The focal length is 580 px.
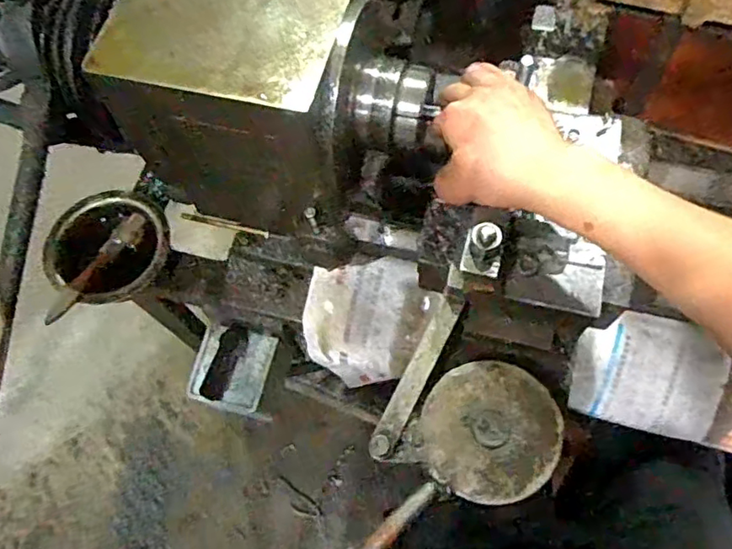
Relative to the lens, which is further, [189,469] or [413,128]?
[189,469]

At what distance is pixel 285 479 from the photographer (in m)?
1.301

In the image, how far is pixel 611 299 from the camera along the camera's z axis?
48.6cm

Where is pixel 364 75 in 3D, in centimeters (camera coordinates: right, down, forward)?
(-0.1, -15.6, 45.4)

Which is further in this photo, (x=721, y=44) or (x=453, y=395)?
(x=721, y=44)

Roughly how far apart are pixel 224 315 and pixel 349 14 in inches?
15.50

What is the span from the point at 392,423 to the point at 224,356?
0.318m

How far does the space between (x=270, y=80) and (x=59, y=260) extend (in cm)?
38.6

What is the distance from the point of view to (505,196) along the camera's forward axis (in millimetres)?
383

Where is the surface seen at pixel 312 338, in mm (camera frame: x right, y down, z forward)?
(-62, 73, 671)

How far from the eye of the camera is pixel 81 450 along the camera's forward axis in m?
1.372

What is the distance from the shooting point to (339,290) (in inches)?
25.22

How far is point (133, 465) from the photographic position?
1.346m

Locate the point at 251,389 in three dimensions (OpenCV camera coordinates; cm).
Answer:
(-13.6, 13.6, 68.9)

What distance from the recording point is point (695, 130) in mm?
669

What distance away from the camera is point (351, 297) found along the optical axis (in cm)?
63.9

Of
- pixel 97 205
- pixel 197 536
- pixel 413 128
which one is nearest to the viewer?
pixel 413 128

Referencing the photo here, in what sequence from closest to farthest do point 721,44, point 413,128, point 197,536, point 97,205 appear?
point 413,128 → point 721,44 → point 97,205 → point 197,536

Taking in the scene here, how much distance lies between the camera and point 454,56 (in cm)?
89.5

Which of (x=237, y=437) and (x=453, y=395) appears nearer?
(x=453, y=395)

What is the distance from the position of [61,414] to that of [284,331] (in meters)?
0.973

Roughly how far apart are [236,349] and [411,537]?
302mm

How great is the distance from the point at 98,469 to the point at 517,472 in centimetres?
123.4
